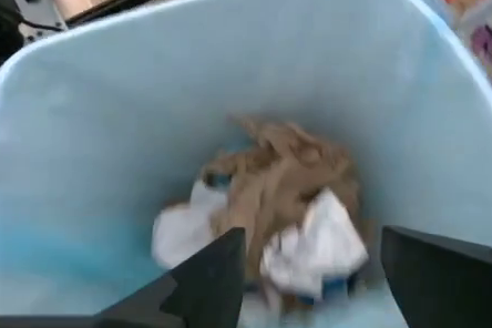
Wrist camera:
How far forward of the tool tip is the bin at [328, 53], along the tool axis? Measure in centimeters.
Around 14.3 centimeters to go.
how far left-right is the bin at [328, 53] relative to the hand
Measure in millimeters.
Looks like 20 millimeters to the right.
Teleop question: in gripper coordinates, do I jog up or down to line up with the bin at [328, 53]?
You'd move up.
